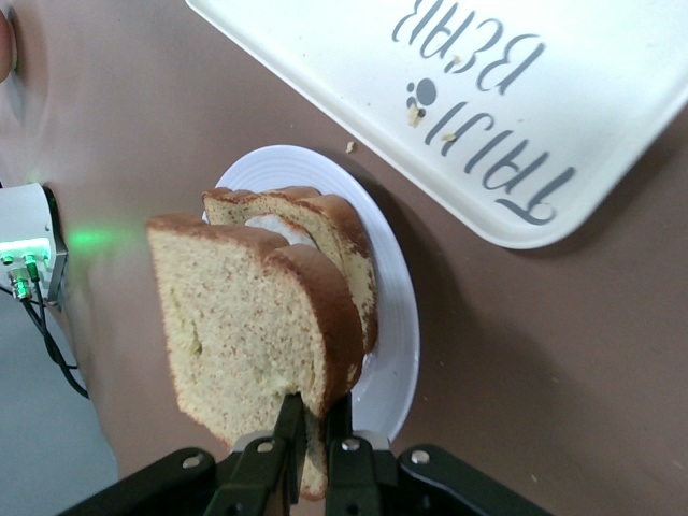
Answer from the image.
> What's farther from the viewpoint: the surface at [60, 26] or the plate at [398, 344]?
the surface at [60, 26]
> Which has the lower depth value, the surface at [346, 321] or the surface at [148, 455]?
the surface at [346, 321]
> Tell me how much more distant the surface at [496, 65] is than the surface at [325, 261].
2.3 inches
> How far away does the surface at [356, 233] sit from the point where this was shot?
8.8 inches
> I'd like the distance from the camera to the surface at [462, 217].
8.3 inches
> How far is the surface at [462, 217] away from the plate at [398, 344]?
3.0 inches
